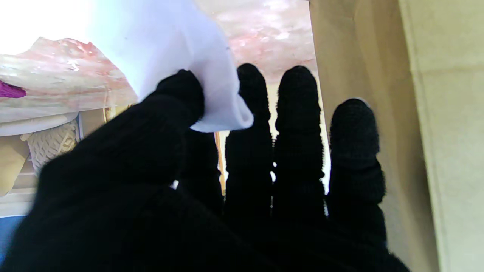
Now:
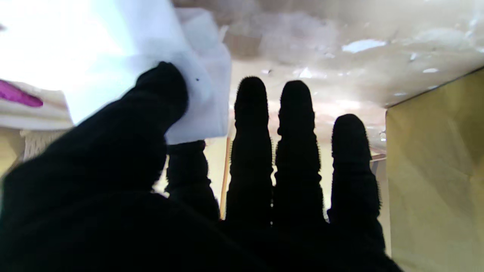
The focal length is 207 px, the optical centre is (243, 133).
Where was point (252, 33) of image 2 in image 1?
out of view
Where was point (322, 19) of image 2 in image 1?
out of view
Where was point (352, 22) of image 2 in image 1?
out of view
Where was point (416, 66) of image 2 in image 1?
out of view
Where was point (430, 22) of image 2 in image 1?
out of view
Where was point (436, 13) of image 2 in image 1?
out of view
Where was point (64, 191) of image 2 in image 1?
on the gripper
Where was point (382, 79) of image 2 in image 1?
out of view
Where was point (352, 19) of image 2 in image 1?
out of view
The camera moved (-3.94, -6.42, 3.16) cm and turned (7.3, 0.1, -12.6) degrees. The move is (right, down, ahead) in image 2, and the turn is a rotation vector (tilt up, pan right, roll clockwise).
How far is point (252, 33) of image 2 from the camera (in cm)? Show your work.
Same point in image 1: out of view, so can't triangulate
Depth by eye ≈ 10.8 cm
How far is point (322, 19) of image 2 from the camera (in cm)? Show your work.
Same point in image 1: out of view, so can't triangulate
Depth by eye ≈ 9.2 cm
